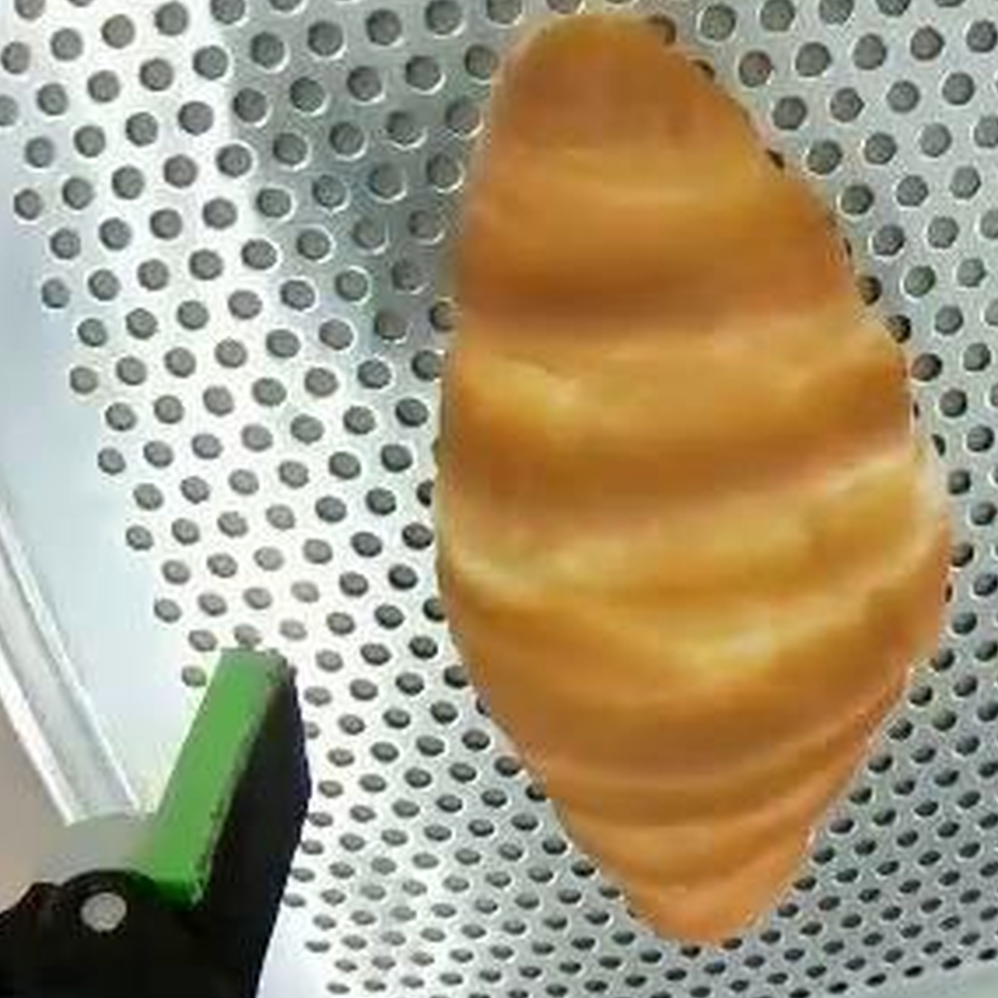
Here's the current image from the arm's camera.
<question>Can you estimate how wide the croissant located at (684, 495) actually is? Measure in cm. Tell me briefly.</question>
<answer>The breadth of the croissant located at (684, 495) is about 6.4 centimetres.</answer>
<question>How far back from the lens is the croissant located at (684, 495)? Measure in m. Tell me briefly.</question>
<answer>The croissant located at (684, 495) sits 0.144 metres from the camera.</answer>
